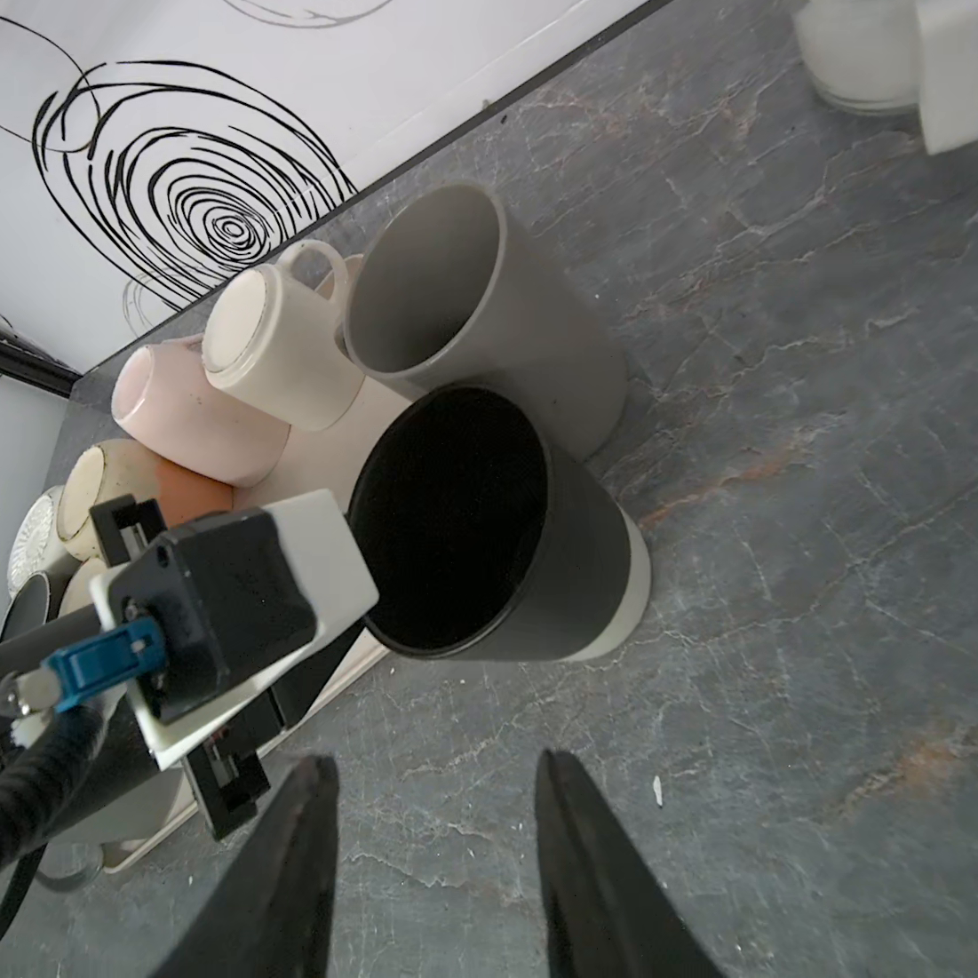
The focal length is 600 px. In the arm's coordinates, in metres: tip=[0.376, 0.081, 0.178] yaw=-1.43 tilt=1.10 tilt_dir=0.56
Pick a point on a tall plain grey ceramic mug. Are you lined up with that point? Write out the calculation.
Tall plain grey ceramic mug: pixel (510, 314)
Spot straight below the gripper: (723, 776)
Offset right in the picture ≈ -0.013 m
Offset up in the picture ≈ 0.134 m
Picture right, in the arm's axes = (cos(yaw), sin(yaw)) = (cos(-1.43), sin(-1.43)) = (0.140, -0.990)
Picture up, in the arm's axes = (-sin(yaw), cos(yaw)) = (0.990, 0.140)
Move = offset right * picture right + offset up * picture up = -0.013 * (0.140, -0.990) + 0.134 * (0.990, 0.140) = (0.131, 0.032) m
Target = tip + move = (0.376, 0.081) + (0.131, 0.032) = (0.507, 0.113) m
Length of the move = sqrt(0.131^2 + 0.032^2) = 0.135 m
Lined up (within 0.02 m)? 0.135 >= 0.02, so no
